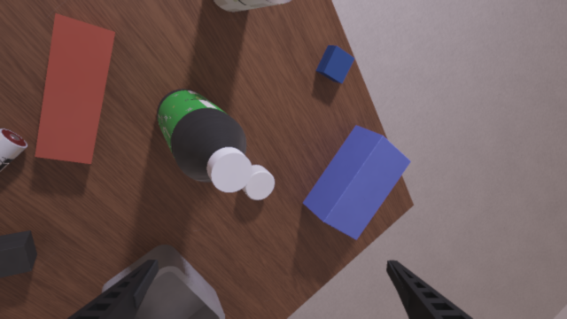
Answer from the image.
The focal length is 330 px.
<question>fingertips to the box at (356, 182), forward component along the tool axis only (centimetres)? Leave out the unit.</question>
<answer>30.8</answer>
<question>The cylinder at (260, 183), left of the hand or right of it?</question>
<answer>left</answer>
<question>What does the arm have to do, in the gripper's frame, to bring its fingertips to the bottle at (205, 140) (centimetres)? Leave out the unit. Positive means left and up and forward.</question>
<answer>5.3, 3.4, 11.5</answer>
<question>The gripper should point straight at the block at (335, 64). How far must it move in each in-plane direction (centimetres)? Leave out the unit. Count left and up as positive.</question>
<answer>-8.1, 9.2</answer>
